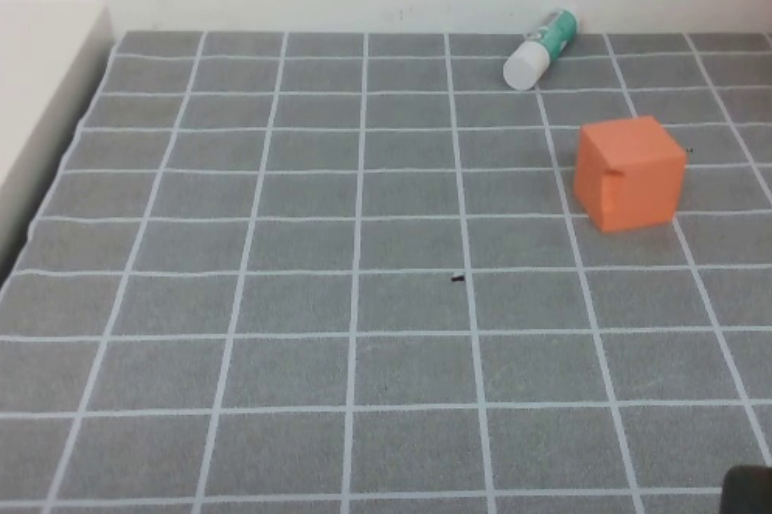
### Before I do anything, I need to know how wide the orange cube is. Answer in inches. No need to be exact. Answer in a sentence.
I'd estimate 2 in.

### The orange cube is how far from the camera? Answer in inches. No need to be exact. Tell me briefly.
16 in.

